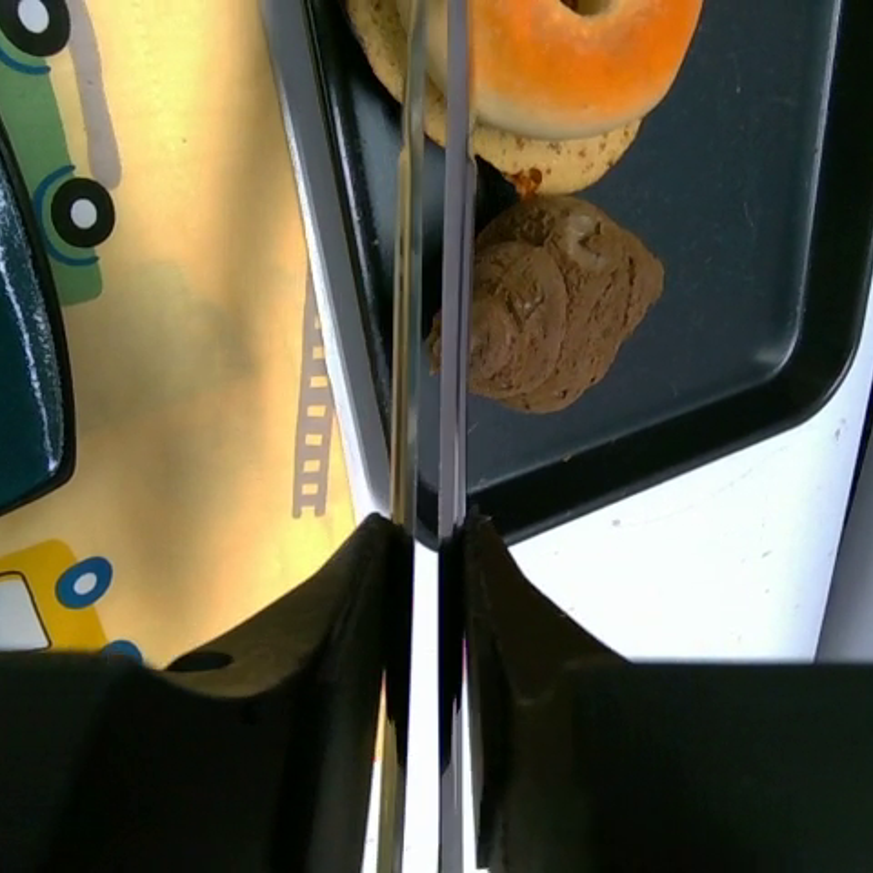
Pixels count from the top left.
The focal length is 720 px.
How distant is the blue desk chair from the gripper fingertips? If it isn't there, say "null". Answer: null
Align with the dark brown ball seen at (548, 301): left or right? If it isn't there, say "null". Answer: Right.
